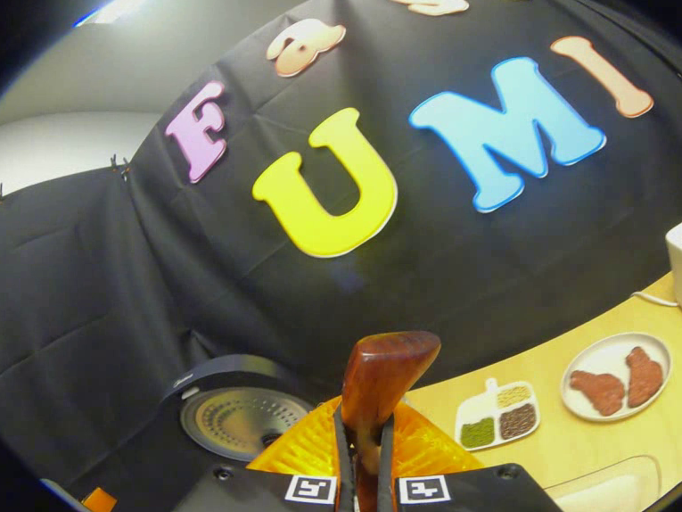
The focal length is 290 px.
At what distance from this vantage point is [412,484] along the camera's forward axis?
0.055 meters

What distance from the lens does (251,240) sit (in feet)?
2.594

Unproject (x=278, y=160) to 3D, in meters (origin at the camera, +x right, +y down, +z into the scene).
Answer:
(-0.169, -0.291, 0.714)

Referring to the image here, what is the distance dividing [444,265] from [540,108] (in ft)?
1.648

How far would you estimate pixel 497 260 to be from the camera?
57.8 centimetres

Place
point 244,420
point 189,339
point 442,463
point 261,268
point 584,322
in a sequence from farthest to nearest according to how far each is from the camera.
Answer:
1. point 189,339
2. point 261,268
3. point 584,322
4. point 244,420
5. point 442,463

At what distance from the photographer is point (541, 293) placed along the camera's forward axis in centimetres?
54.6

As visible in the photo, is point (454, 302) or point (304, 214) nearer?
point (454, 302)

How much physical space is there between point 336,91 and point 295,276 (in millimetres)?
576

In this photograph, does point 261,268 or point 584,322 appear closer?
point 584,322

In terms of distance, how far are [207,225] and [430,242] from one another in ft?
2.218

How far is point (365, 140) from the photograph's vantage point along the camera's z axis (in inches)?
24.77

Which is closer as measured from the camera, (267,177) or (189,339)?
(267,177)

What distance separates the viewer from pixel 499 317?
59.7 centimetres

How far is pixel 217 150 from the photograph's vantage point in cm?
80.1

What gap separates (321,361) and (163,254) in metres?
0.744

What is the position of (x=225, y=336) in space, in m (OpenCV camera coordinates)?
(-0.400, 0.304, 0.889)

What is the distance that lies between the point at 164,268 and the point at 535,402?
122.0cm

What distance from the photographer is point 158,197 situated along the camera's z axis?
942 mm

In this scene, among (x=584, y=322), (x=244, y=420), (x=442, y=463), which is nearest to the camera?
(x=442, y=463)

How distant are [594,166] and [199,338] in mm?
1318

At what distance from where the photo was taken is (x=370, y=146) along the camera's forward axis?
617 mm

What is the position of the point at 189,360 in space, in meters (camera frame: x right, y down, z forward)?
(-0.534, 0.394, 0.827)
